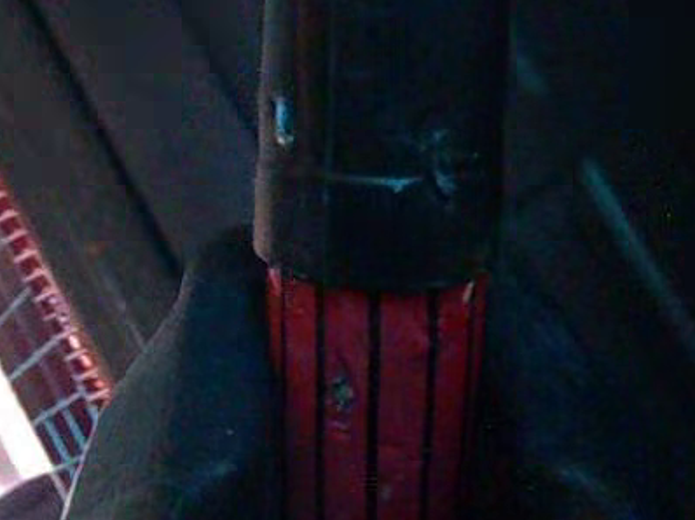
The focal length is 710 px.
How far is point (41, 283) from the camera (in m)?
0.613
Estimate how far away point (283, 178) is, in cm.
6.5
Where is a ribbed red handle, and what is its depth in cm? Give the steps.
Position in the image: (376, 369)
Edge pixels: (285, 451), (465, 451)
Apparent size = 465 - 285 = 180 px
True size ~ 1.7 cm
Distance from the camera = focal length * true size / apparent size = 710 * 1.7 / 180 = 6.7 cm
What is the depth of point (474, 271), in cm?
6.3
